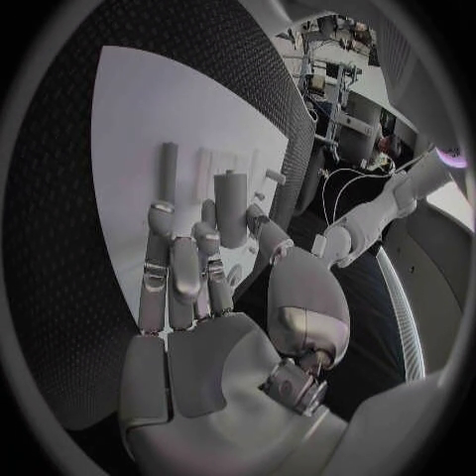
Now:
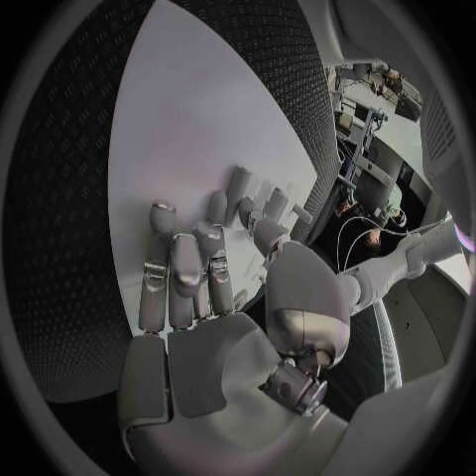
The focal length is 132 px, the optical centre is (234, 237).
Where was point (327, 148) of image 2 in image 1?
[295, 113]
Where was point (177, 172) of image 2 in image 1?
[147, 166]
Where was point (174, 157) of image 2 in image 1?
[143, 155]
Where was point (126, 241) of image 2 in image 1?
[118, 230]
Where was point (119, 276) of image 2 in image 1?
[117, 263]
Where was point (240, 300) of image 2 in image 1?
[234, 277]
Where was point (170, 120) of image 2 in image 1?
[135, 130]
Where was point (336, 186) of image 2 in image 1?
[318, 148]
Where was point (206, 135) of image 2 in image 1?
[165, 131]
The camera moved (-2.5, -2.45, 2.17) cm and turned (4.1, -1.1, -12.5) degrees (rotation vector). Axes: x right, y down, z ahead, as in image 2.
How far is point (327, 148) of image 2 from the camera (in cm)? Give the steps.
In image 1: (295, 113)
Lens distortion: too large to triangulate
Estimated depth ≈ 27.3 cm
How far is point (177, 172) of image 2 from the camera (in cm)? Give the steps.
In image 1: (147, 166)
Lens distortion: too large to triangulate
Estimated depth ≈ 8.6 cm
